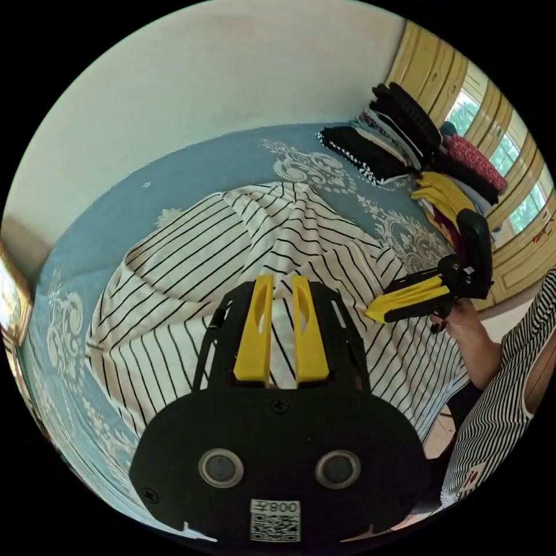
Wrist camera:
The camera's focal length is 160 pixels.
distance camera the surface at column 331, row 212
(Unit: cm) 37.8cm
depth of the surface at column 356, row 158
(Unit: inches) 20.4in
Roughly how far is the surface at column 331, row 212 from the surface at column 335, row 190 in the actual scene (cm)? 12.9cm
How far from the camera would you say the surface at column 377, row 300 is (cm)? 27.4cm
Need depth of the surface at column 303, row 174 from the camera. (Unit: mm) 449mm
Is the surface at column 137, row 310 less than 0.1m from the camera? no
